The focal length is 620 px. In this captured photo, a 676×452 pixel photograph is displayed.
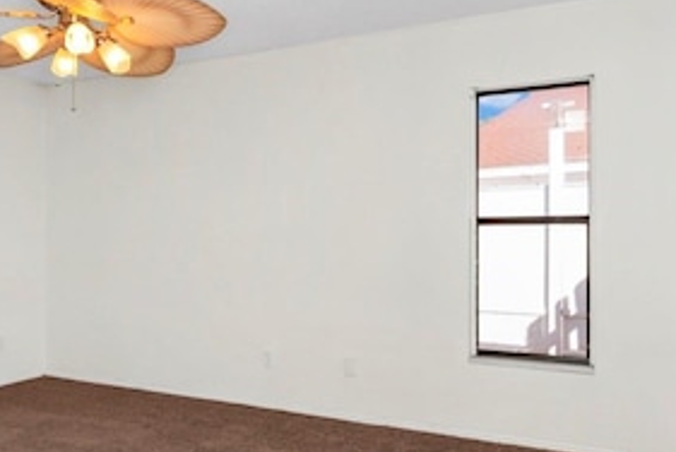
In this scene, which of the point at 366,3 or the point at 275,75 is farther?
the point at 275,75

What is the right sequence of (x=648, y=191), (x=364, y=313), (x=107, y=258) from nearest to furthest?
1. (x=648, y=191)
2. (x=364, y=313)
3. (x=107, y=258)

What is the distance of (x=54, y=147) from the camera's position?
5446 millimetres

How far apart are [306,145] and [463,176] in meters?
1.16

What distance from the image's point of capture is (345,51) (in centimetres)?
441

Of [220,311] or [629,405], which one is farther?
[220,311]

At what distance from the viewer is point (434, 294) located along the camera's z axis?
13.4 ft

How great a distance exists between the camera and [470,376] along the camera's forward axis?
13.1 ft

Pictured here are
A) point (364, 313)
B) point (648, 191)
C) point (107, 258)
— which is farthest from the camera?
point (107, 258)

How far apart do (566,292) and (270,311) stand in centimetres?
204

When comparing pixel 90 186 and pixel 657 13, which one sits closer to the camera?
pixel 657 13

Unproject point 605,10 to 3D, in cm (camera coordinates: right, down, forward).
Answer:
(152, -124, 375)

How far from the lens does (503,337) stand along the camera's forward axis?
4176 millimetres

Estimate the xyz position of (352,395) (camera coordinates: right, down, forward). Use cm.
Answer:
(8, 119, 431)

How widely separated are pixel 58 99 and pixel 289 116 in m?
2.36

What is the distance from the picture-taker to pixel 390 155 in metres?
4.25

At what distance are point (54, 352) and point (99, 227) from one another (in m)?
1.27

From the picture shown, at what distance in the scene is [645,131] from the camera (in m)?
3.64

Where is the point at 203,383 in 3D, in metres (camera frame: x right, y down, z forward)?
(-1.09, 1.26, 4.81)

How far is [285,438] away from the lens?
387cm

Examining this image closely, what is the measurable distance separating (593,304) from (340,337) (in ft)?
5.34

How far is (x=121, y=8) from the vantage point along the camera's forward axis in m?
2.35

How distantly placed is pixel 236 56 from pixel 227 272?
65.7 inches
